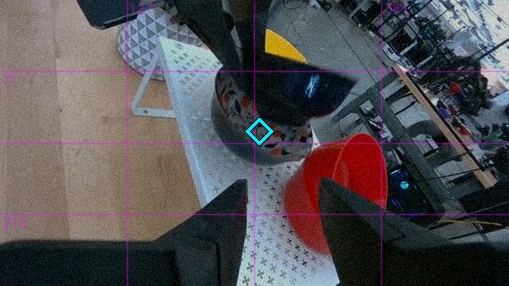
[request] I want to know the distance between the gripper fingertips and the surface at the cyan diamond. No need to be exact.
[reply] approx. 11 centimeters
